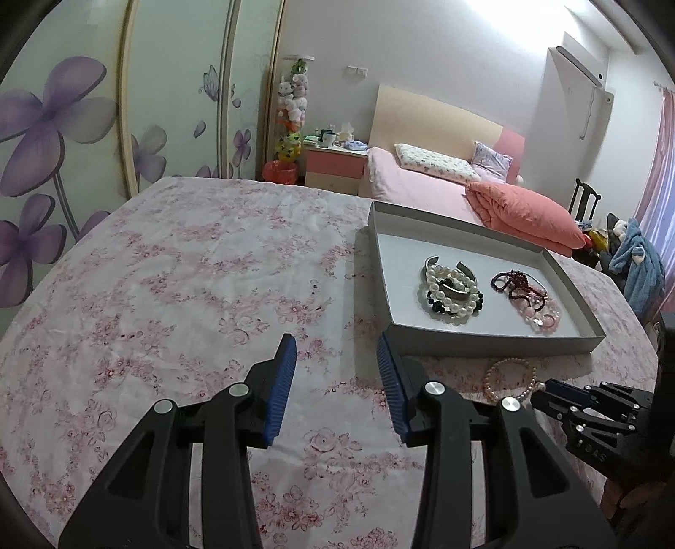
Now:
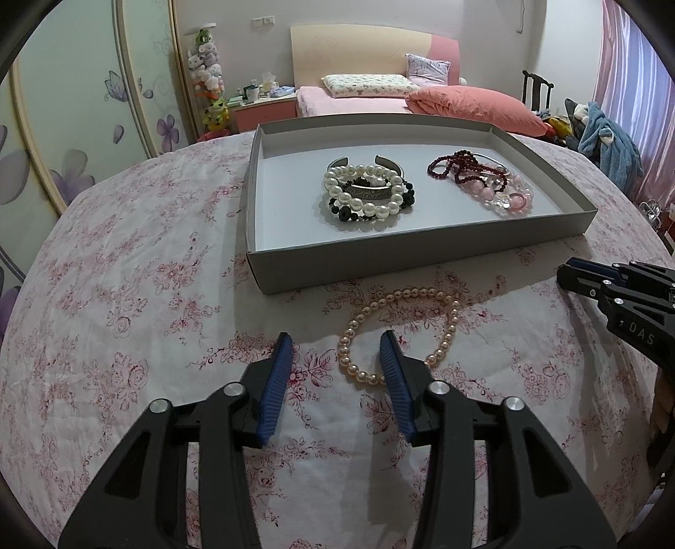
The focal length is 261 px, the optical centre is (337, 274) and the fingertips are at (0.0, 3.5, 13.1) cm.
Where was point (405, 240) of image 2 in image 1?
[475, 340]
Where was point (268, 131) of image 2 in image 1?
[378, 209]
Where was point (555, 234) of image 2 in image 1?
[569, 350]
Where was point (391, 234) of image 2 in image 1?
[469, 334]
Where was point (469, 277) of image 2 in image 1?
[507, 372]
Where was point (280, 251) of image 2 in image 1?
[407, 327]
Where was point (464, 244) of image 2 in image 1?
[510, 349]
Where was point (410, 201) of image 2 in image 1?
[478, 307]
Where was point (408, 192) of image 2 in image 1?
[479, 300]
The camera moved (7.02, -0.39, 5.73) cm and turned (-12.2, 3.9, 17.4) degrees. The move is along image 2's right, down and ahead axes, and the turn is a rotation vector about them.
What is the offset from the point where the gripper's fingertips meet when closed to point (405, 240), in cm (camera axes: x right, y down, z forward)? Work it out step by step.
In image 1: (475, 340)
Lens distortion: too large to triangulate
Depth by eye ≈ 13.1 cm
Right of the camera = (x − centre x) × depth ÷ focal length = (405 − 337) × 13.1 ÷ 261 = 3.4 cm
Down from the camera = (y − centre y) × depth ÷ focal length = (240 − 274) × 13.1 ÷ 261 = -1.7 cm
From the fingertips = (right, down, depth) − fingertips = (3.4, -1.7, 13.1) − (0.0, 3.5, 13.1) = (3.4, -5.2, 0.0) cm
If I closed now, would that point be between the fingertips? no
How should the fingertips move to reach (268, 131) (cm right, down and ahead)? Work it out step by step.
In image 1: (378, 209)
Lens distortion: too large to triangulate
Depth by eye ≈ 24.8 cm
Right of the camera ≈ -7.6 cm
Down from the camera ≈ -15.6 cm
From the fingertips = (right, down, depth) − fingertips = (-7.6, -15.6, 24.8) − (0.0, 3.5, 13.1) = (-7.6, -19.1, 11.7) cm
If I closed now, would that point be between the fingertips? no
